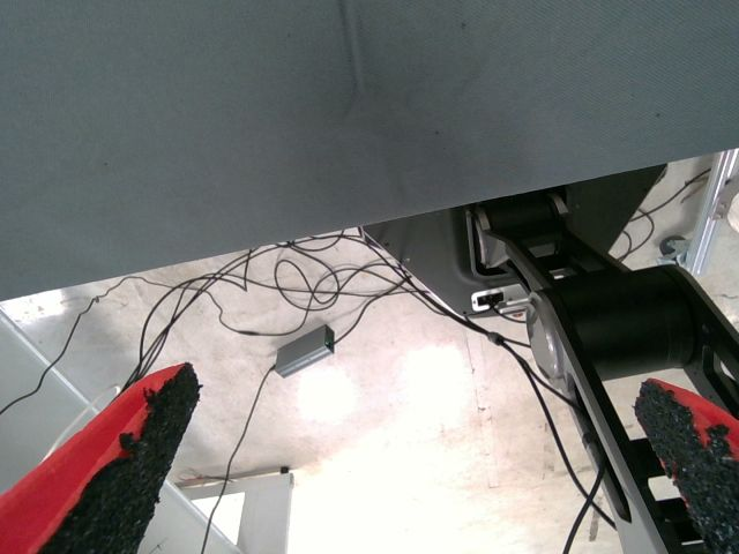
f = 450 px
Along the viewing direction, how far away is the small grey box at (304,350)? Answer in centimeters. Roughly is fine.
132 cm
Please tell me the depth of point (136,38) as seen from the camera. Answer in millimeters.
175 mm
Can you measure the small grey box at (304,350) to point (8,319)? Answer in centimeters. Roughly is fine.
86 cm
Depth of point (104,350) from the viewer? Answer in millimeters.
1380 mm
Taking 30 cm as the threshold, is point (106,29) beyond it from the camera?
no
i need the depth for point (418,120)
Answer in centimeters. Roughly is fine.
20 cm
